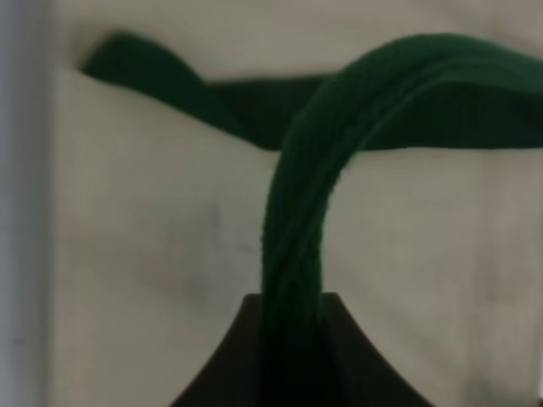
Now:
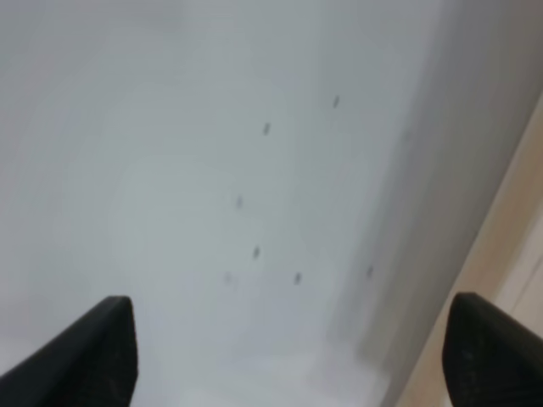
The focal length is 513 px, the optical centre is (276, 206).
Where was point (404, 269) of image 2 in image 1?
[37, 333]
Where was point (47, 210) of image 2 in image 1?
out of view
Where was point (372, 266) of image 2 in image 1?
[13, 339]
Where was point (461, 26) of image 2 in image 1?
[9, 155]
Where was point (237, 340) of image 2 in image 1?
out of view
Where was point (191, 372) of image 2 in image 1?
out of view
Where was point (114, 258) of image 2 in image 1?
out of view
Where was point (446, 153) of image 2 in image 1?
[34, 240]
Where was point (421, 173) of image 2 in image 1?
[22, 258]
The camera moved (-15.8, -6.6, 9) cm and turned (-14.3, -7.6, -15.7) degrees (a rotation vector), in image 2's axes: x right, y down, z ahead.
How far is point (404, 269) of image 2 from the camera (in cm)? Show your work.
In image 1: (37, 333)
Lens distortion: small
Without the rotation = (37, 333) rotated by (14.3, 7.6, 15.7) degrees = (111, 145)
Shift in x = 111 − 404 = -293 px
Pixels from centre = 111 − 276 = -165 px
Depth = (focal length × move right − pixels from centre × move ahead) / shift = (513 × (-15.8) − (-165) × 9) / (-293) = (-8105.4 − (-1485)) / (-293) = -6620.4 / (-293) = 22.6 cm
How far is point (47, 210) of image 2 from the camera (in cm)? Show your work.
In image 1: out of view, so can't triangulate
Estimated depth ≈ 22.7 cm
